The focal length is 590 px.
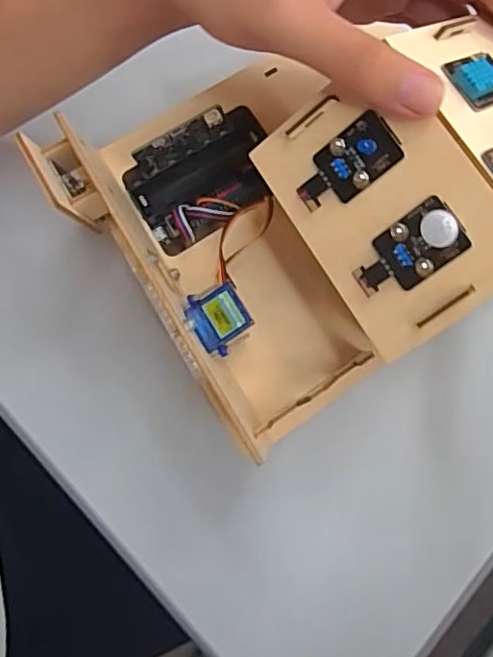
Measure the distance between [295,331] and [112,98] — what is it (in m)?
0.219

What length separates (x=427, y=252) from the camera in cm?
20.6

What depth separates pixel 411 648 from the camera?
35.0cm

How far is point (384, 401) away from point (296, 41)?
0.230 m

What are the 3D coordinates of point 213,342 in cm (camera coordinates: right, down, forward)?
(-1.2, 0.1, 28.0)

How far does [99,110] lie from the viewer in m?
0.408

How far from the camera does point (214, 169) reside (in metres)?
0.328

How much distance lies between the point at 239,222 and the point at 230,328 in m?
0.066

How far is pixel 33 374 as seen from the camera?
380mm

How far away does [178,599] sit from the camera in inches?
14.31

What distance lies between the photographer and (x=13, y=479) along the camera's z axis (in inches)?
23.56

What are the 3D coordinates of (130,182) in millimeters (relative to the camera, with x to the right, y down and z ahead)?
(-62, -86, 329)

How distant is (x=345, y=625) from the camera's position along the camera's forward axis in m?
0.355

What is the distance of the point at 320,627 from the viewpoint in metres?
0.357

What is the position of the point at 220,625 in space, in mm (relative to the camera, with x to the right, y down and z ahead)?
(-7, 143, 362)

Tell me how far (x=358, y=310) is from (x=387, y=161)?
0.192 ft
